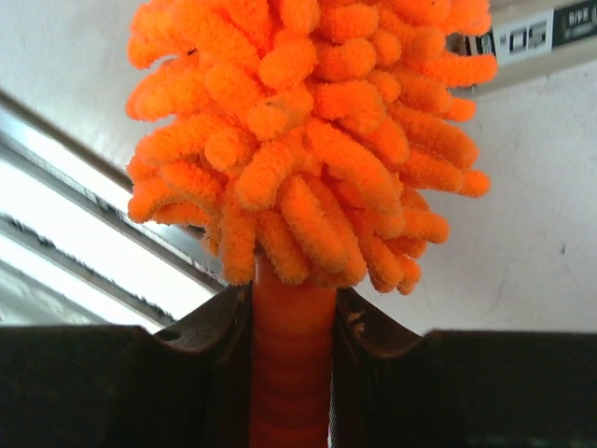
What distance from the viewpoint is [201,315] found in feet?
0.30

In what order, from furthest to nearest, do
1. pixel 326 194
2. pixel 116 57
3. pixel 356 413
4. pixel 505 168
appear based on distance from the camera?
pixel 505 168 > pixel 116 57 > pixel 326 194 > pixel 356 413

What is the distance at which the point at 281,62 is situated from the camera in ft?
0.25

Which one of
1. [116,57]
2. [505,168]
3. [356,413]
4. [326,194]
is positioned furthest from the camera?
[505,168]

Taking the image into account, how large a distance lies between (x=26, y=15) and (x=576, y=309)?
0.30 metres

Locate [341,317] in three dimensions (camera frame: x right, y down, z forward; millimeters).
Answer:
(11, 23, 94)

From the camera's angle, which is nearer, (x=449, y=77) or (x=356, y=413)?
(x=356, y=413)

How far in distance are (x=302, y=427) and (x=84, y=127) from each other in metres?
0.14

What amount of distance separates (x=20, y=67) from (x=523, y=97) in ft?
0.72

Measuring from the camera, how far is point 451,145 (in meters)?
0.09

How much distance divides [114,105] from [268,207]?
11.4 centimetres

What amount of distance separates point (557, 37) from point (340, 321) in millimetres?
125

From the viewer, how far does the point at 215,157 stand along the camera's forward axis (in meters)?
0.08

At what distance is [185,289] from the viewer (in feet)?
0.58

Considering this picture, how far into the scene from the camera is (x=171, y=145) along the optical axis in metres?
0.08

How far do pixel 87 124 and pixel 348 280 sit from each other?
0.443 feet

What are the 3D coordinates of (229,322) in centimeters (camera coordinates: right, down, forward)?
(-1.6, 2.2, 8.6)

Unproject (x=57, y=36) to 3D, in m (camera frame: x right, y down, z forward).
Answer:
(-0.096, -0.077, 0.147)

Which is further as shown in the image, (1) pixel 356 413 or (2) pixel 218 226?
(2) pixel 218 226

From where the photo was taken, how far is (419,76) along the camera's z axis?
0.306 ft

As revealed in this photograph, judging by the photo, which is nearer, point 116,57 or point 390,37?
point 390,37

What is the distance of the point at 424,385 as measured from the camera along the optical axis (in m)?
0.04

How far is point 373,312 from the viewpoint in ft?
0.32
